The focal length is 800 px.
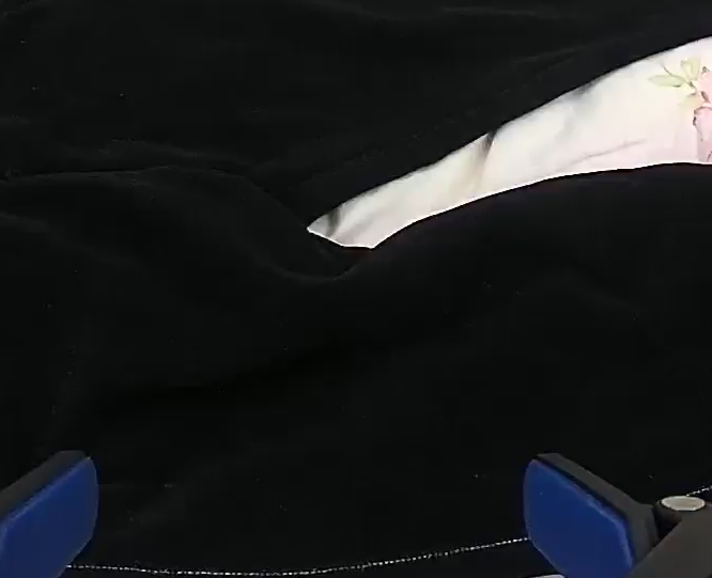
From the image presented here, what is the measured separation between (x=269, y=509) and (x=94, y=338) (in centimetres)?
13.0

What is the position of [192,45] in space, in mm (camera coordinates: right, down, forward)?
(-110, -166, 515)

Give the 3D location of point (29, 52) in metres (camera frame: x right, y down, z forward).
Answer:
(-0.225, -0.164, 0.502)

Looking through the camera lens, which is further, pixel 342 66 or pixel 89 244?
pixel 342 66

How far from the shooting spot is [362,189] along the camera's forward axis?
492mm

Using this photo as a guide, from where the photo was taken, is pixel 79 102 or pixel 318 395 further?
pixel 79 102

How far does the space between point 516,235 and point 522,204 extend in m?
0.02

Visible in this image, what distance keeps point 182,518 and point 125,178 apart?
7.62 inches

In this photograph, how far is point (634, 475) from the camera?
0.42 metres

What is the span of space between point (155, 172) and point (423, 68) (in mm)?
197

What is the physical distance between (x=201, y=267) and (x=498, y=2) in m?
0.31

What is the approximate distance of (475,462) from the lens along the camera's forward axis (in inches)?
16.36

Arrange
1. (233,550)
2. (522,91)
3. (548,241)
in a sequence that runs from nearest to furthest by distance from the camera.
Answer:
(233,550), (548,241), (522,91)

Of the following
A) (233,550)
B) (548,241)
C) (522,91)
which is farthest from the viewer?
(522,91)

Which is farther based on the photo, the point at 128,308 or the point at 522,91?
the point at 522,91

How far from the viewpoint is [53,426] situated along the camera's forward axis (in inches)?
15.81

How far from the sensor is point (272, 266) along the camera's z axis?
42.2 cm

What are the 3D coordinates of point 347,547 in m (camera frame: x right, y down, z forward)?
(-0.003, 0.133, 0.394)

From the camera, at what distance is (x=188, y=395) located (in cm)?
41.8

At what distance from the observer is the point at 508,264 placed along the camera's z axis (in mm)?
447

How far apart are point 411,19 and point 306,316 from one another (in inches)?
9.57

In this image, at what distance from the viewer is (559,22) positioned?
0.55 m

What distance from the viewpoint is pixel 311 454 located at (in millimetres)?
411
